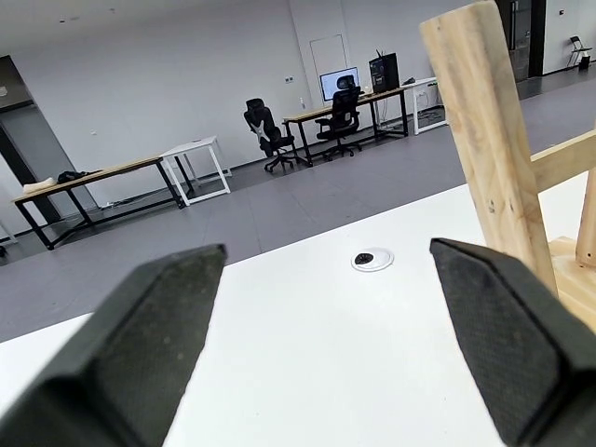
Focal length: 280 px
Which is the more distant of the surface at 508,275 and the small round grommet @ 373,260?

the small round grommet @ 373,260

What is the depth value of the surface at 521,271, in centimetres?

about 6.4 cm

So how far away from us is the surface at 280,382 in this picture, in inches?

about 10.4 in

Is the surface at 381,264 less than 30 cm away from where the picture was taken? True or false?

false

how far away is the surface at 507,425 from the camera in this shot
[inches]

about 2.4 in

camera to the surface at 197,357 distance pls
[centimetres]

about 7.8 cm

